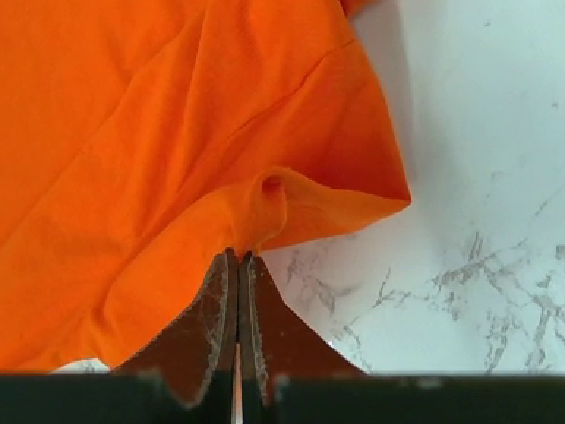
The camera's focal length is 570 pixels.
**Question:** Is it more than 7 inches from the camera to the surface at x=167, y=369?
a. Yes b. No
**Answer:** b

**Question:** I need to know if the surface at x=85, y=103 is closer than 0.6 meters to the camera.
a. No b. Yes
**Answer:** b

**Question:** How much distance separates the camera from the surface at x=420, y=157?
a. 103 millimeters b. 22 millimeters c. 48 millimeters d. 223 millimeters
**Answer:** d

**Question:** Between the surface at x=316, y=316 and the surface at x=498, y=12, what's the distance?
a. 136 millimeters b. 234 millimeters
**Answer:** a

